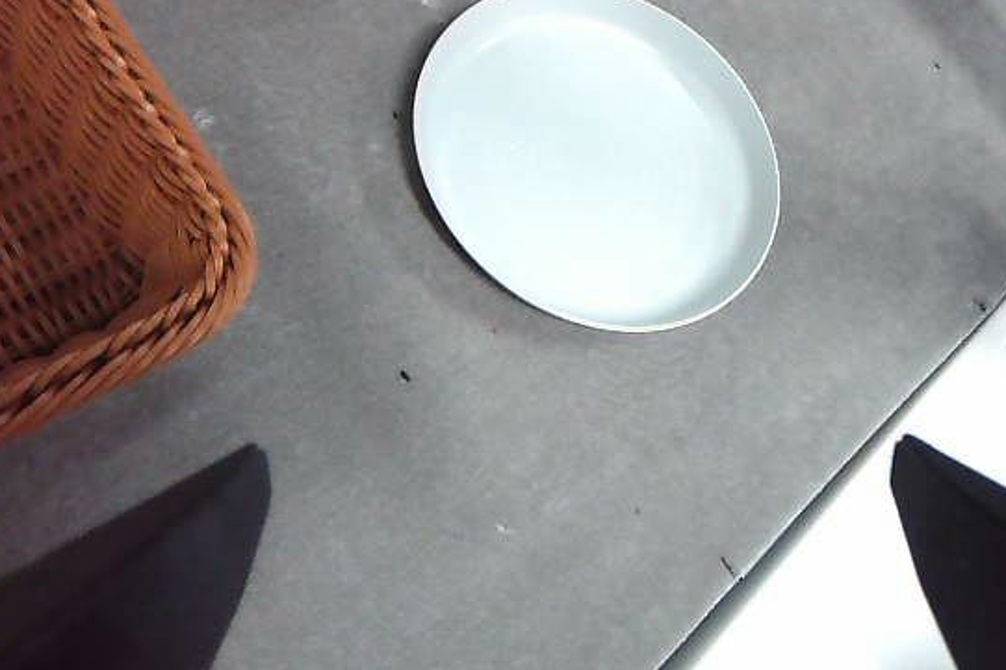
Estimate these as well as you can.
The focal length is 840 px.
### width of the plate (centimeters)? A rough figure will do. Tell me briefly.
19 centimetres

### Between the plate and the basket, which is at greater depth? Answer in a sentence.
The plate is the farther one.

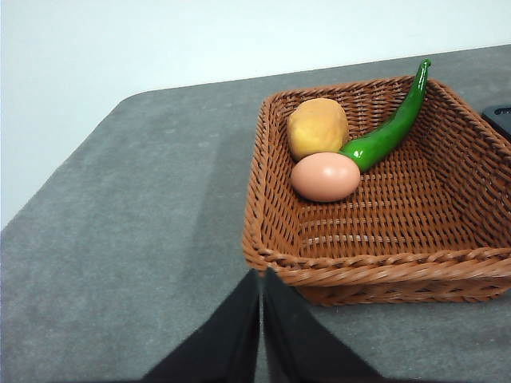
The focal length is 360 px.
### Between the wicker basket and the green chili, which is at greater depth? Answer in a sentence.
The green chili is the farther one.

